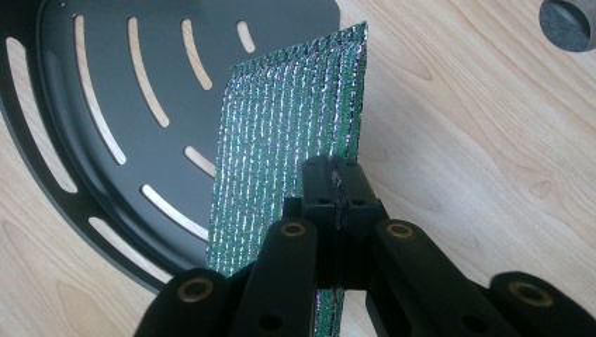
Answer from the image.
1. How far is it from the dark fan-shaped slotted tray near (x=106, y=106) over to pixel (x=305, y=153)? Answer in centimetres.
16.8 centimetres.
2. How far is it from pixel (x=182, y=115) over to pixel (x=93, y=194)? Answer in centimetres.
8.2 centimetres.
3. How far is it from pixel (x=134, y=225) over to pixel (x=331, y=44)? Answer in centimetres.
17.7 centimetres.
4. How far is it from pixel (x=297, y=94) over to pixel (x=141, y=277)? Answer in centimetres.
13.4 centimetres.
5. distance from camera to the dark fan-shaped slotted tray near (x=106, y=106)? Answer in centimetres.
21.9 centimetres.
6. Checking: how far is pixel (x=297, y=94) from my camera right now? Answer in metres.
0.146 metres.
